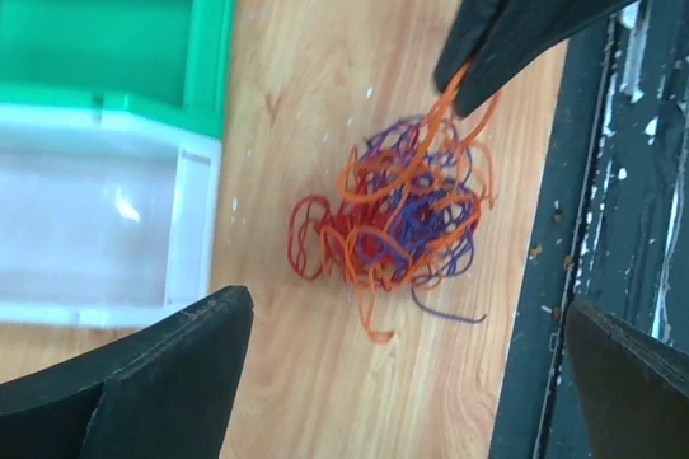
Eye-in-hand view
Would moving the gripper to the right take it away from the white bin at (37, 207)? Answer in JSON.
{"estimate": true}
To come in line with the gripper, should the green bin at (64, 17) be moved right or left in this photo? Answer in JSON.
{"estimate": "right"}
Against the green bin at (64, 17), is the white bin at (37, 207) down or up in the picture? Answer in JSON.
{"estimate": "down"}
